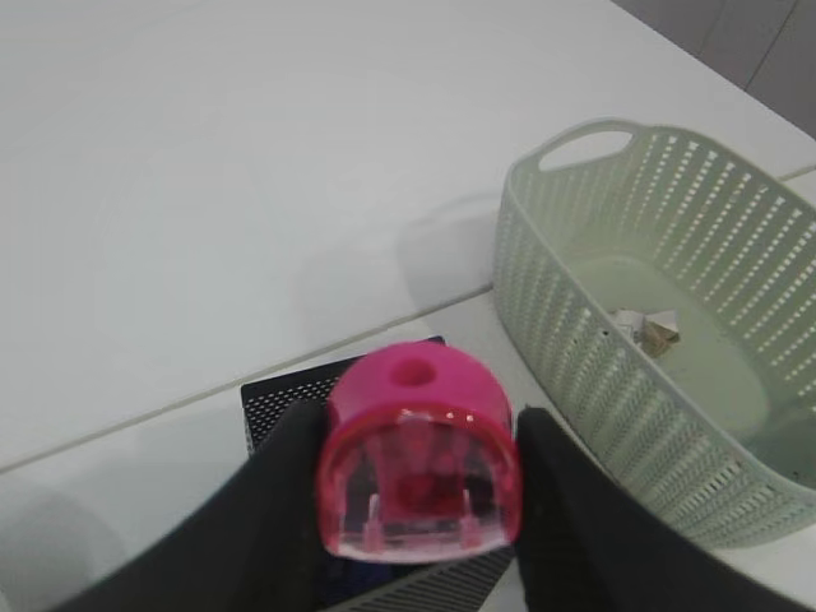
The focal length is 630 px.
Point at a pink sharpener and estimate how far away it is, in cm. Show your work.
Position in the image: (421, 474)
Opposite edges: (407, 343), (424, 561)
Span in pixels = √((424 − 407)² + (561 − 343)²) = 219 px
Actual span ≈ 3.9 cm
Distance from the camera = focal length × actual span ÷ span in pixels = 630 × 3.9 ÷ 219 = 11.2 cm
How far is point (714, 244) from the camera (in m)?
0.380
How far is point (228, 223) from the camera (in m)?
0.400
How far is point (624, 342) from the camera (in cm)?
25.3
